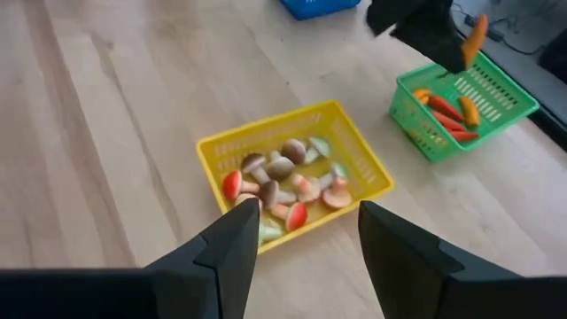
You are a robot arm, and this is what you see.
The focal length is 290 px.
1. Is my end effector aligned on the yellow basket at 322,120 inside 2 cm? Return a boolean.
False
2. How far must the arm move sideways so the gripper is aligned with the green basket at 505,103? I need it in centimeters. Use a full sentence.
Measured sideways from the fingers, the position of the green basket at 505,103 is 27.6 cm to the right.
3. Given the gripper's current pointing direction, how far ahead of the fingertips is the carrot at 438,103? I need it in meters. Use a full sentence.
Depth-wise, along the approach, the carrot at 438,103 lies in front of the fingers by 0.291 m.
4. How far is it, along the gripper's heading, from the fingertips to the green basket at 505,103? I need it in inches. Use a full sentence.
Only counting the approach direction, the green basket at 505,103 is forward of the fingertip plane by 11.0 in.
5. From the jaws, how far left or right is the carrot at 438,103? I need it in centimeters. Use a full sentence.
Compared with the fingertips, the carrot at 438,103 sits off to the side by 19.3 cm to the right.
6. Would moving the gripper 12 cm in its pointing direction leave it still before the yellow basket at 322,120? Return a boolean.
True
